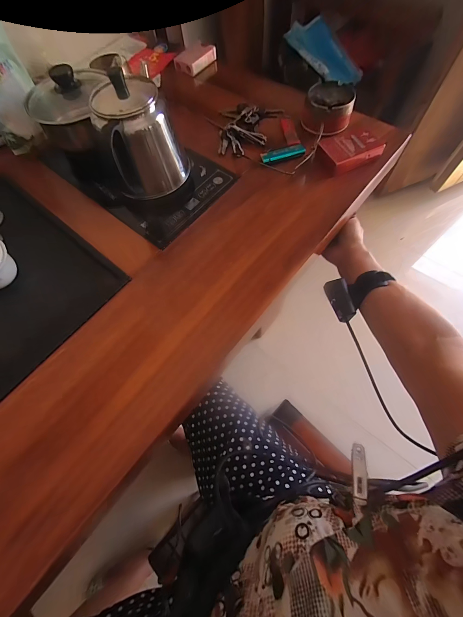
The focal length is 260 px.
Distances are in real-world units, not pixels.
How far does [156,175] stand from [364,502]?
1.583 ft

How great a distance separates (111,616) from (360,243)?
62.0 cm

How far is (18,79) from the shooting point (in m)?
0.46

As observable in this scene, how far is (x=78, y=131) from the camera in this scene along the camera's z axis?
1.459ft

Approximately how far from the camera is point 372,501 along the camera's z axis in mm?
221

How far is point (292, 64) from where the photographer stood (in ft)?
2.63

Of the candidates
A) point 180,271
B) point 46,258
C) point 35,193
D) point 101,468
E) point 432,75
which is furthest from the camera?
point 432,75

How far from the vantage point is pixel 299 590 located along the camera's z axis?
192 millimetres

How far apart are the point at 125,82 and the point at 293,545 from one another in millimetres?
534

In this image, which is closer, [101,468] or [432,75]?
[101,468]

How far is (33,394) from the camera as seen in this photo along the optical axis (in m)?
0.31

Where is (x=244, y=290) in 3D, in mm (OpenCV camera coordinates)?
(18, -26, 366)

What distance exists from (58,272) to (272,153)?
402 millimetres

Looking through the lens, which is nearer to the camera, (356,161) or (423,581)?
(423,581)

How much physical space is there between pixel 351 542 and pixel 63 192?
0.72m

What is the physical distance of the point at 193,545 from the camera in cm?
34.7

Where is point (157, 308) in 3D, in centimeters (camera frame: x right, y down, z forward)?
(-10.0, 0.0, 35.5)

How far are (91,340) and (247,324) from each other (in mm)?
205

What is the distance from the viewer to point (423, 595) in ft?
0.50

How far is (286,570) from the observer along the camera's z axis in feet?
0.68

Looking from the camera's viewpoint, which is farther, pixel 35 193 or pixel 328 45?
pixel 328 45

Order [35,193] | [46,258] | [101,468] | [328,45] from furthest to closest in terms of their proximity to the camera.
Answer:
1. [328,45]
2. [35,193]
3. [46,258]
4. [101,468]

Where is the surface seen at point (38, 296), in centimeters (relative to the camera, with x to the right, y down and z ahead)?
(-29.5, -1.8, 40.1)
